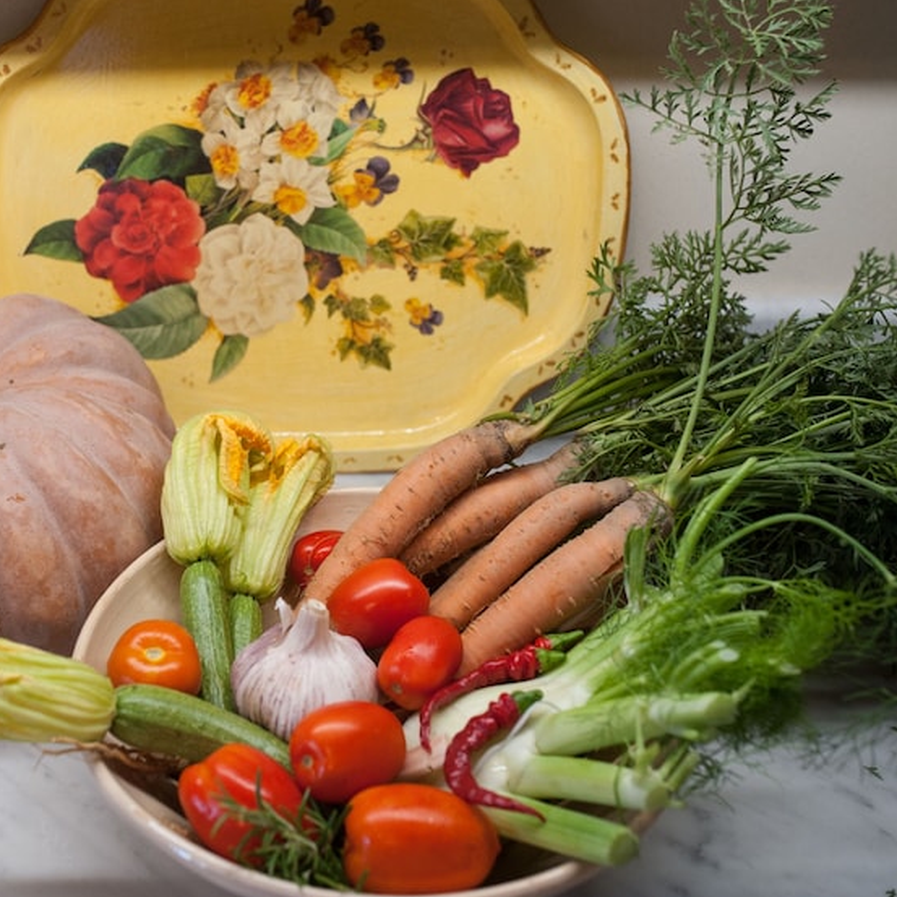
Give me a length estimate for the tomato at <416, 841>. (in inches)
2.4
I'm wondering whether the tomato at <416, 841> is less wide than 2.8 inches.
yes
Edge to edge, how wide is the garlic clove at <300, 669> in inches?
2.4
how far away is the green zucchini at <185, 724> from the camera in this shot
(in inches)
30.9
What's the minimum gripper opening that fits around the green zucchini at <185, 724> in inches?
1.1
